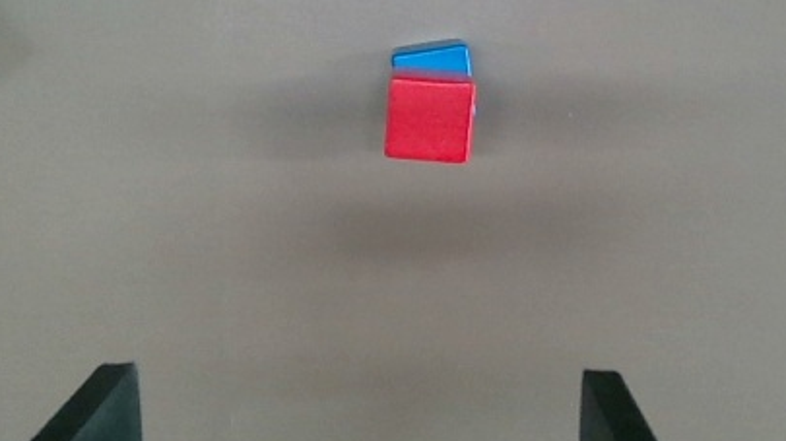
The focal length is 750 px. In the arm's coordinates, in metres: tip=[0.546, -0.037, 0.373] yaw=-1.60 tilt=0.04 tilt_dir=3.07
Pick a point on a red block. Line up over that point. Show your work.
Red block: pixel (431, 107)
Spot straight below the gripper: (394, 139)
Gap right in the picture ≈ 0.022 m
Gap up in the picture ≈ 0.018 m
Picture right, in the arm's axes = (cos(yaw), sin(yaw)) = (cos(-1.60), sin(-1.60)) = (-0.029, -1.000)
Picture up, in the arm's axes = (-sin(yaw), cos(yaw)) = (1.000, -0.029)
Move = gap right * picture right + gap up * picture up = 0.022 * (-0.029, -1.000) + 0.018 * (1.000, -0.029) = (0.017, -0.023) m
New position = tip + move = (0.546, -0.037) + (0.017, -0.023) = (0.563, -0.060) m
Length of the move = sqrt(0.017^2 + (-0.023)^2) = 0.029 m
Lined up before moving (within 0.02 m)? 0.029 >= 0.02, so no
